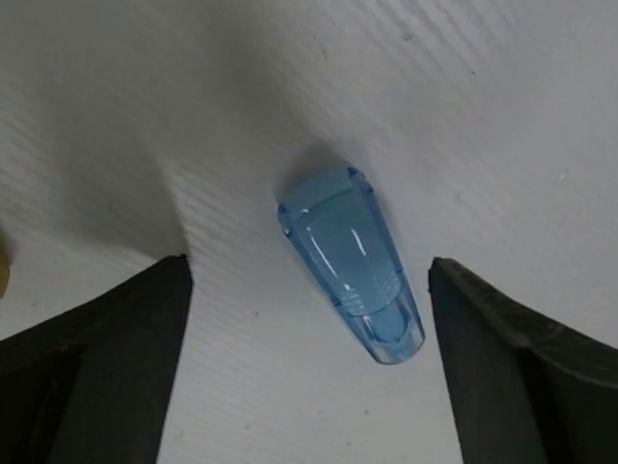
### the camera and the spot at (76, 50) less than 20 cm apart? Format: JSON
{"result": true}

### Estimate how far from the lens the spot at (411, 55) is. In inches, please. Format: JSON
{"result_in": 5.2}

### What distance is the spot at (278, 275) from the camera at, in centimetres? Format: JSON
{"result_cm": 16.5}

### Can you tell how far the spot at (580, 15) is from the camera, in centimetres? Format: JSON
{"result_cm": 13.7}

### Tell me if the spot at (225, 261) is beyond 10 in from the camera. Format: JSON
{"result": false}

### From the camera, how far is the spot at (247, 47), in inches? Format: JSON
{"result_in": 4.8}

